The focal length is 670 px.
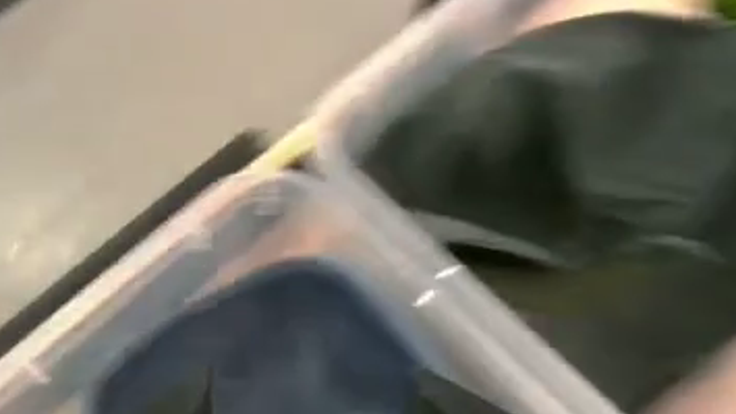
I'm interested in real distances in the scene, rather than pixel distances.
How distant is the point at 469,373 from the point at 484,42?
19.1 cm

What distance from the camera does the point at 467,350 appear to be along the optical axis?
0.978 feet

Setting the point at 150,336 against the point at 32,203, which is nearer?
the point at 150,336

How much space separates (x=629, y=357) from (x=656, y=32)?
0.524 ft

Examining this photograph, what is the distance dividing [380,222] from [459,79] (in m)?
0.108

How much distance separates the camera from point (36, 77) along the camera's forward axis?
147.7cm

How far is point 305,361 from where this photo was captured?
1.017 feet

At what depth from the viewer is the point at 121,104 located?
147.7 centimetres

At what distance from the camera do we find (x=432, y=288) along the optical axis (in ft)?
0.981

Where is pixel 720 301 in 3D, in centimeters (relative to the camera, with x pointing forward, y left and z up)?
(37.0, -17.7, -4.9)

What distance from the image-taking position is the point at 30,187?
1.342 m

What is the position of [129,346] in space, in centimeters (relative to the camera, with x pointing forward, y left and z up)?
(29.1, 10.9, -6.4)

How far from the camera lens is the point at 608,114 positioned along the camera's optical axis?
35.0 centimetres

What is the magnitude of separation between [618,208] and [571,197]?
0.023 m

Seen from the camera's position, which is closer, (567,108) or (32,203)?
(567,108)

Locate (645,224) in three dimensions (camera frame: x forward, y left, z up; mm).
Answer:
(369, -139, -10)

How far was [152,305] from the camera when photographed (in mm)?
300

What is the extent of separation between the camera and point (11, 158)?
136.7 centimetres

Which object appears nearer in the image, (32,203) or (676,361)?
(676,361)

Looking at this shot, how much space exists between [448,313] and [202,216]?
4.70 inches

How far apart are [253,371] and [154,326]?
0.051 m
